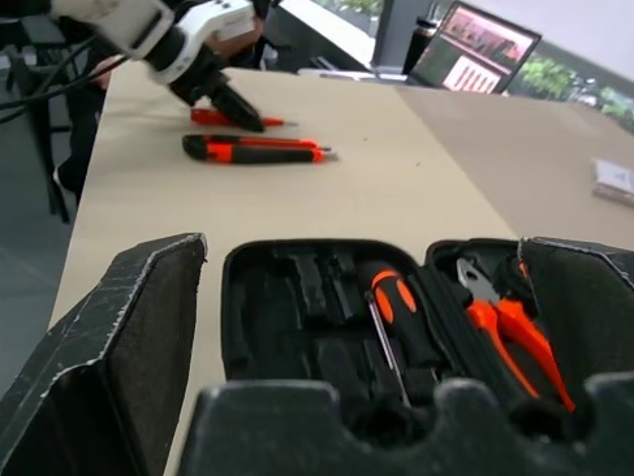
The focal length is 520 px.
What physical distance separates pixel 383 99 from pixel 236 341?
1.757ft

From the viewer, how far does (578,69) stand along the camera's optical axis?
944 mm

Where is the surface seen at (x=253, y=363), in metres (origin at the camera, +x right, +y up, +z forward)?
(-0.036, -0.071, 0.291)

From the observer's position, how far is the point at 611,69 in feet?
2.918

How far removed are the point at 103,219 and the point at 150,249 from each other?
347 millimetres

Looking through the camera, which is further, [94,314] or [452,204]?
[452,204]

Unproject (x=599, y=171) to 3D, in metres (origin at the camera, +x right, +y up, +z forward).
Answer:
(0.350, 0.083, 0.621)

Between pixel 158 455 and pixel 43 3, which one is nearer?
pixel 158 455

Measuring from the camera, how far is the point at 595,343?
0.075 metres

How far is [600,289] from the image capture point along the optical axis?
74 mm

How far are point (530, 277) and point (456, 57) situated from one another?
43.34 inches

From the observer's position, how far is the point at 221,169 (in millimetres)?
491

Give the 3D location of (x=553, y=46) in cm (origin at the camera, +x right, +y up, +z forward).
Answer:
(46.6, 37.8, 98.6)

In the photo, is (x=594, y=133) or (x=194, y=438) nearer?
(x=194, y=438)

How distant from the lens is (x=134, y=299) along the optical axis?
67mm

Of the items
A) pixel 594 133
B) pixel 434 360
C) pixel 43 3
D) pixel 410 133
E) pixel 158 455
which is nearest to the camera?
pixel 158 455

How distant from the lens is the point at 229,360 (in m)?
0.286

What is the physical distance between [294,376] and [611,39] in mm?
911

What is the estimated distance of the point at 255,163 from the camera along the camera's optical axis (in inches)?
19.85

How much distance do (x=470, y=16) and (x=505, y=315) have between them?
3.094 ft

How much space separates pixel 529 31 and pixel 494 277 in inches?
30.46

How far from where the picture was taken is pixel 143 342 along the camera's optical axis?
6.8 centimetres

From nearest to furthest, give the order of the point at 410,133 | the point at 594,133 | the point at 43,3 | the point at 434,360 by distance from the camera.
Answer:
the point at 434,360 → the point at 43,3 → the point at 410,133 → the point at 594,133
